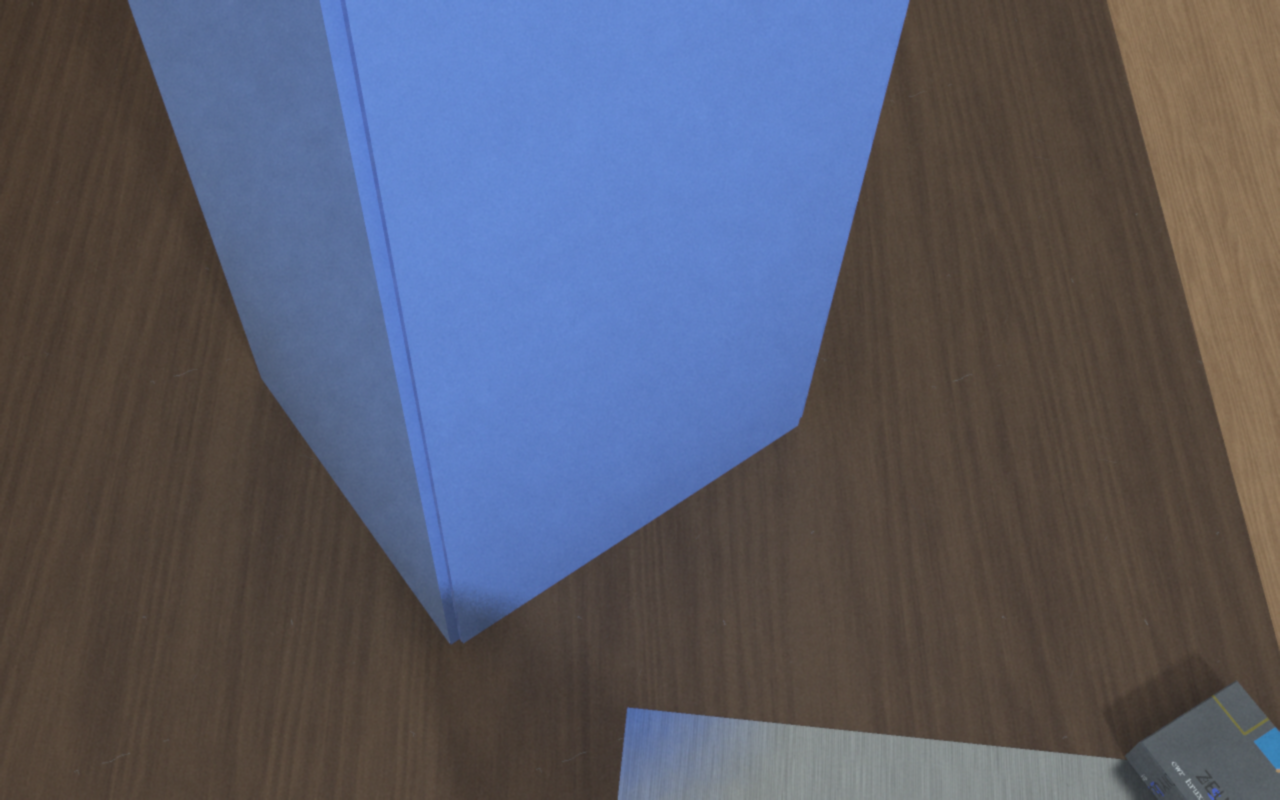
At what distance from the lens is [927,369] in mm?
931

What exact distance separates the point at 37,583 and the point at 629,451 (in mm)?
360

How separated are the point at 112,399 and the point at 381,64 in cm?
53.6

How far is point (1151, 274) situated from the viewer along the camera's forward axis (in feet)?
3.212

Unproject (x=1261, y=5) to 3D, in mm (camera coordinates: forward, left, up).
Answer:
(2401, -1048, 665)

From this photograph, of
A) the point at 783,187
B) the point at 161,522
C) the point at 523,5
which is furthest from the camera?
the point at 161,522

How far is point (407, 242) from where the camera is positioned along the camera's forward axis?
0.509m

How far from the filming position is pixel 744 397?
0.815 meters

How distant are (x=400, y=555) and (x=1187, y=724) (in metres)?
0.446

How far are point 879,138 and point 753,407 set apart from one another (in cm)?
29.9

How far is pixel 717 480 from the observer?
2.894 feet

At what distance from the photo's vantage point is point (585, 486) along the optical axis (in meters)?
0.766

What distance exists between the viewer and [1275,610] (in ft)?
5.956

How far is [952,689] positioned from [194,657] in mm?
433

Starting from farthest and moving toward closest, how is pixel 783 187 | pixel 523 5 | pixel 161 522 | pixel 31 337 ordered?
pixel 31 337 → pixel 161 522 → pixel 783 187 → pixel 523 5

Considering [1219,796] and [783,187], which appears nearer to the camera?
[783,187]

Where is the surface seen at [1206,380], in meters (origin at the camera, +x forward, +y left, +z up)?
(0.935, -0.372, 0.013)

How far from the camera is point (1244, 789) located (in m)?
0.764

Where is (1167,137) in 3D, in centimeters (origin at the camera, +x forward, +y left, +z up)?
(223.6, -82.8, 41.2)

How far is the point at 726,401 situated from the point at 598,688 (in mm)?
178

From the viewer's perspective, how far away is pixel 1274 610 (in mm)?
1815

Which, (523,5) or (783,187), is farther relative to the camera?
(783,187)
